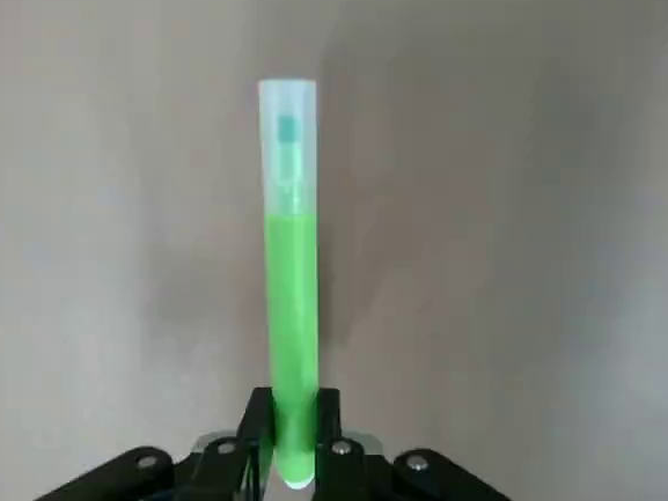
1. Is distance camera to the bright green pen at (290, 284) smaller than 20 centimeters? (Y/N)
Y
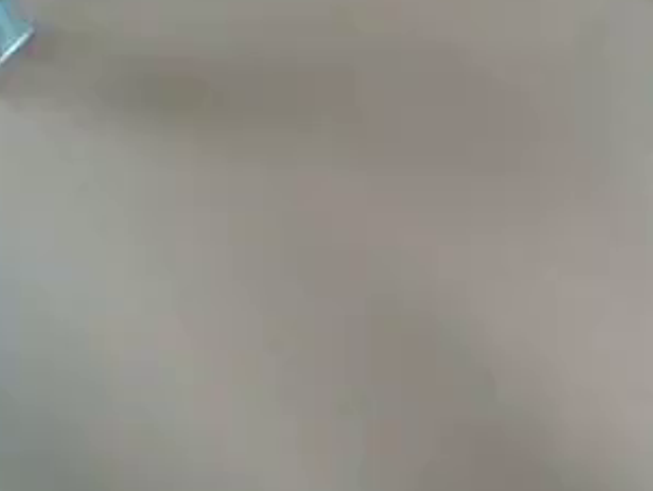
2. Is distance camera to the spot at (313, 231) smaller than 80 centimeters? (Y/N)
Y
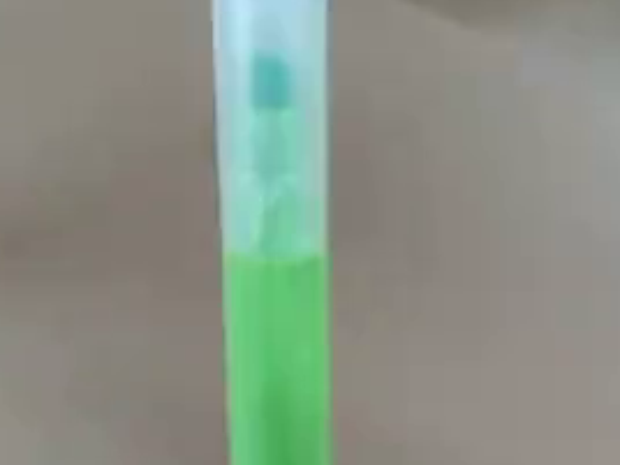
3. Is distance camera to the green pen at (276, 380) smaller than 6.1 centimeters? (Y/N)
N
